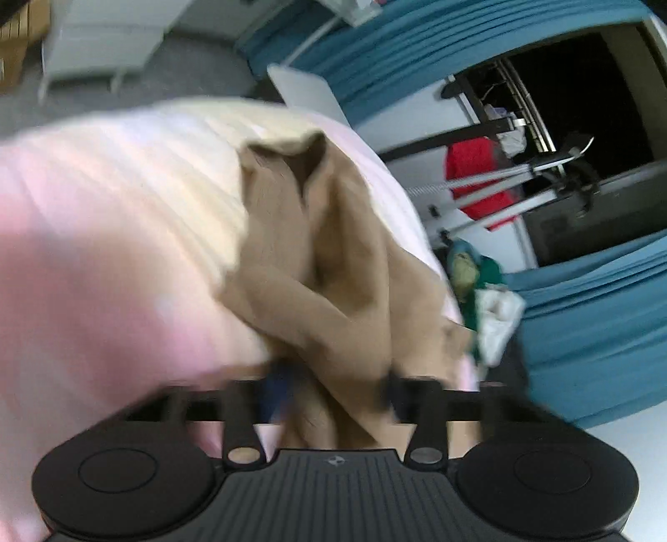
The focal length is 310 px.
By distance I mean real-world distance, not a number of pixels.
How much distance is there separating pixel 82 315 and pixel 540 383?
2.171 meters

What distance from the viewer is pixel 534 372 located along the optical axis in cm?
161.0

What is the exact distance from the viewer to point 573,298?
1341 millimetres

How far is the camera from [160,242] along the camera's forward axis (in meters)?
0.123

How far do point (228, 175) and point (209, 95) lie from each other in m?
1.274

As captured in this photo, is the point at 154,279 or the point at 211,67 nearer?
the point at 154,279

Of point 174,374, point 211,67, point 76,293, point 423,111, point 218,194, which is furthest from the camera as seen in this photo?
point 423,111

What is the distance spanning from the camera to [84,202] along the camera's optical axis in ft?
0.317

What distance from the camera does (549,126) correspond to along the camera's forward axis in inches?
53.33

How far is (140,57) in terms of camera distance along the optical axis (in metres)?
0.609

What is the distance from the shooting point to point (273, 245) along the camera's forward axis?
16.9 cm

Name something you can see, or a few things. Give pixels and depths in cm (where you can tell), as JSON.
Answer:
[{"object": "bunched sleeve", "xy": [316, 267]}, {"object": "bed cover", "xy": [104, 249], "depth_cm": 10.0}]

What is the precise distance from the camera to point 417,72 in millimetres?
1188

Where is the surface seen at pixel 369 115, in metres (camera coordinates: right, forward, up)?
(0.161, 1.383, 0.870)

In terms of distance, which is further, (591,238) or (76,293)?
(591,238)

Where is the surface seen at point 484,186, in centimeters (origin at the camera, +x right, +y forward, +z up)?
(55.1, 103.1, 38.7)

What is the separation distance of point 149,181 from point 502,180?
115.0cm

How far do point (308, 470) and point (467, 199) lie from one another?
1193 mm
